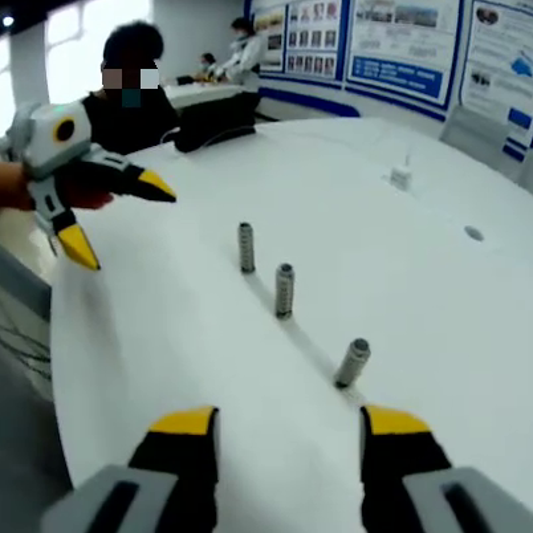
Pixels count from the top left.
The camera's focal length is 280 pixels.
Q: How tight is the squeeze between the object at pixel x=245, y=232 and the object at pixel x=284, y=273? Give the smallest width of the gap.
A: 59 mm
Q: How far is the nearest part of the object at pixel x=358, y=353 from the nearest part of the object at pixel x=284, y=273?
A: 72 mm
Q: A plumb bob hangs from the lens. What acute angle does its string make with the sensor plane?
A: 42°
